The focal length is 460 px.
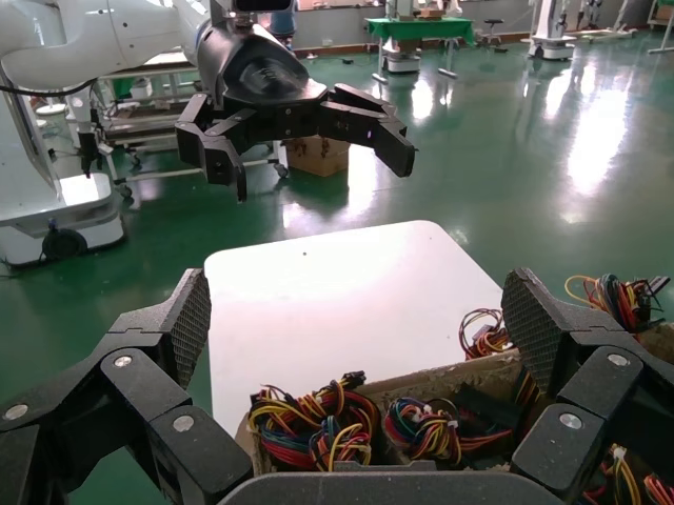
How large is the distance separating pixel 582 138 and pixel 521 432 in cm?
394.7

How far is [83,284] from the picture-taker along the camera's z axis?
211.7 cm

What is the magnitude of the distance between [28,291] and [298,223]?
135.9 cm

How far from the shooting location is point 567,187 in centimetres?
294.7

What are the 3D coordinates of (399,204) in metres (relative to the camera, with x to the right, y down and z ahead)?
(0.373, -0.286, 2.767)

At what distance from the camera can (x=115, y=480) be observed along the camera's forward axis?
128.6 centimetres

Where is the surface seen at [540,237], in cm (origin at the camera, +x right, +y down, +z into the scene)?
(106.8, -8.0, 243.6)

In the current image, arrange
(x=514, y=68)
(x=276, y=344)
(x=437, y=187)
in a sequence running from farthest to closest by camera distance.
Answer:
(x=514, y=68)
(x=437, y=187)
(x=276, y=344)

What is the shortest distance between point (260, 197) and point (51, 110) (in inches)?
93.09

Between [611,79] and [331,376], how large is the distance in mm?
5948

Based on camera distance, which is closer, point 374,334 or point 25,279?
point 374,334

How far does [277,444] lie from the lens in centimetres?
31.8

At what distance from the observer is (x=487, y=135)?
3.813 m

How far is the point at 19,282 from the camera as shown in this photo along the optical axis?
2.131 meters

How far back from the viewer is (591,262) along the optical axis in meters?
2.230

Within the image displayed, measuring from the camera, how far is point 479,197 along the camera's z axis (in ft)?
9.335

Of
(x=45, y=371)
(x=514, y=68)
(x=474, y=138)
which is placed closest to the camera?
(x=45, y=371)

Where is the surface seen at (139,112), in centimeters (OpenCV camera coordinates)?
(-136.8, -97.4, 313.7)

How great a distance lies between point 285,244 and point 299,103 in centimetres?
74.2

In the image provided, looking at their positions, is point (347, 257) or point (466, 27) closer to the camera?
point (347, 257)

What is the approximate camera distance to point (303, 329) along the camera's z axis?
0.808 meters

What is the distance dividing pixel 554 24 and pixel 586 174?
3833mm

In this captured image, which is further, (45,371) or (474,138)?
(474,138)
